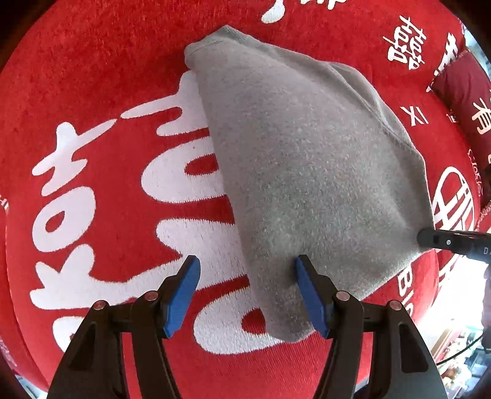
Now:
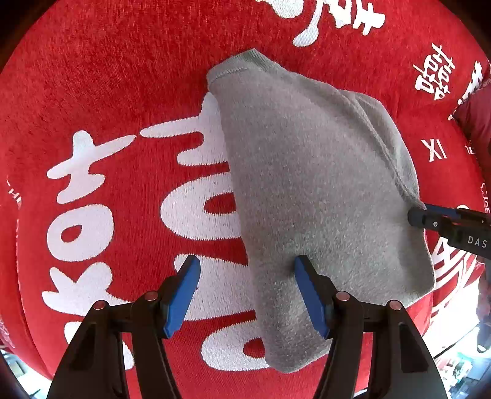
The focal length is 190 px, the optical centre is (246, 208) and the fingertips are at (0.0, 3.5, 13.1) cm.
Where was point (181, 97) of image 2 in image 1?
[159, 78]
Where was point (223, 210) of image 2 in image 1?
[204, 170]
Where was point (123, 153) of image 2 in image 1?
[105, 137]
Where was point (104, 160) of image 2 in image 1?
[86, 146]
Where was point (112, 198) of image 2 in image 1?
[94, 179]
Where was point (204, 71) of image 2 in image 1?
[180, 52]
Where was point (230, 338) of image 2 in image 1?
[224, 312]
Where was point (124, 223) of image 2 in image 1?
[105, 200]
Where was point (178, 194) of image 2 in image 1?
[158, 162]
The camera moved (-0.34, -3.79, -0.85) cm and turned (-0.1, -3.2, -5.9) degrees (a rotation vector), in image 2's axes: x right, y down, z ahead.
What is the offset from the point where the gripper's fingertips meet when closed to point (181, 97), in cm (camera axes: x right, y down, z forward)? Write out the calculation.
In image 1: (159, 78)
Lens distortion: too large to triangulate
Depth by eye ~ 19.4 cm
Right of the camera ~ -8.0 cm
Down from the camera ~ -13.6 cm
Offset = (right, down, depth) - fingertips = (-8.0, -13.6, 19.4) - (0.0, 3.5, 13.1) = (-8.0, -17.1, 6.3) cm
Between the fingers? no
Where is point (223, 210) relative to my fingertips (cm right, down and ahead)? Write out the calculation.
In image 1: (204, 170)
Lens distortion: small
Without the rotation = (204, 170) rotated by (0.1, 3.2, 5.9) degrees = (219, 167)
Shift in y = 167 - 210 = -43 px
Pixels from centre = 167 - 208 = -41 px
Depth = (focal length * move down - pixels from centre * move ahead) / shift = (190 * (-3.79) - (-41) * (-0.85)) / (-43) = (-720.1 - 34.85) / (-43) = -754.95 / (-43) = 17.6 cm
Right of the camera = (x - centre x) * depth / focal length = (223 - 246) * 17.6 / 190 = -2.1 cm
Down from the camera = (y - centre y) * depth / focal length = (210 - 208) * 17.6 / 190 = 0.2 cm
Offset = (right, down, depth) - fingertips = (-2.1, 0.2, 17.6) - (0.0, 3.5, 13.1) = (-2.1, -3.3, 4.5) cm
Between the fingers? no
